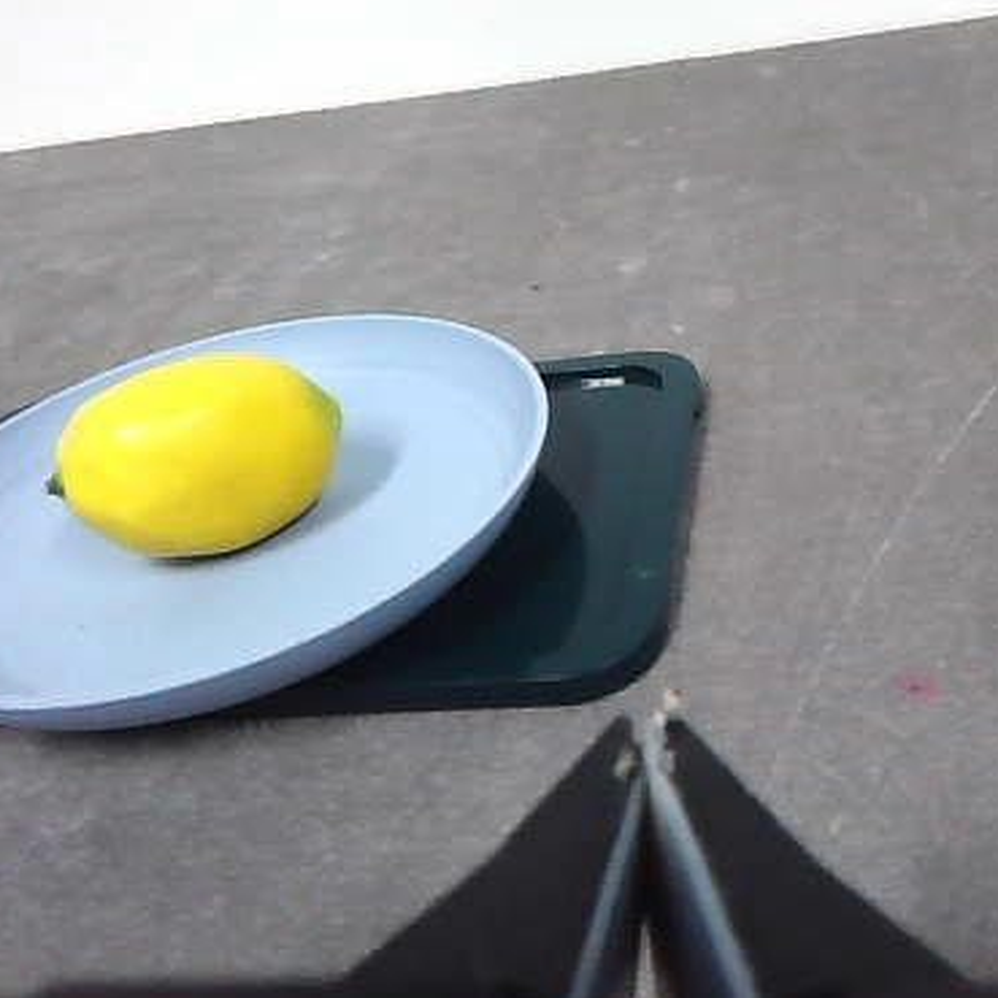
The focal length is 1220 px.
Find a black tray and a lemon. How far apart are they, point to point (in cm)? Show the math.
Black tray: at (561, 612), depth ~ 32.2 cm
Lemon: at (201, 450), depth ~ 32.9 cm
Gap in the image plane ~ 10.6 cm
Depth gap = 32.9 - 32.2 = 0.7 cm
Straight-line distance = sqrt(gap in the image plane**2 + depth gap**2) = sqrt(10.6**2 + 0.7**2) = 10.6 cm
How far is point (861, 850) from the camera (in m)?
0.253
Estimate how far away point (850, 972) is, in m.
0.080
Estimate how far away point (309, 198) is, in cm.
62.1
